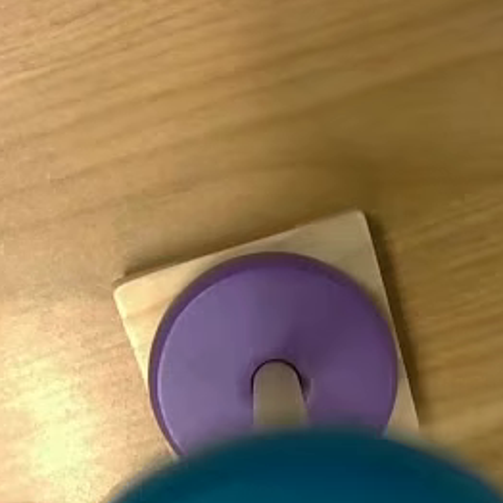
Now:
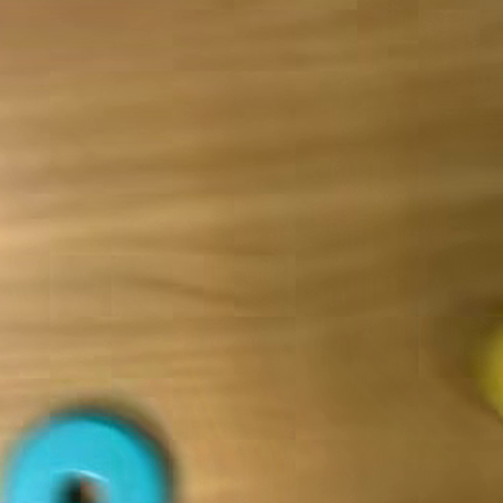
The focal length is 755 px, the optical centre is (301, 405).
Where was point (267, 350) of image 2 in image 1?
out of view
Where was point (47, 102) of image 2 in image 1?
out of view
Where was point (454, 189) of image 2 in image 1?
out of view
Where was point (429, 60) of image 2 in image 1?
out of view
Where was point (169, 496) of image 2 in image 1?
out of view
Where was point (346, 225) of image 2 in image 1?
out of view
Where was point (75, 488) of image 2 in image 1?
out of view
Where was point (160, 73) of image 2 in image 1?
out of view
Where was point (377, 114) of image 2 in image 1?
out of view
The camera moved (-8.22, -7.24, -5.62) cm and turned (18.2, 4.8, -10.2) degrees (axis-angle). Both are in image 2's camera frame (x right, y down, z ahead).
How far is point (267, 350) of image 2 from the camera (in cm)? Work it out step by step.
In image 1: out of view, so can't triangulate
Estimated depth ≈ 30.6 cm
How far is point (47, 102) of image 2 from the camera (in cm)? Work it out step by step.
In image 1: out of view, so can't triangulate
Estimated depth ≈ 29.3 cm
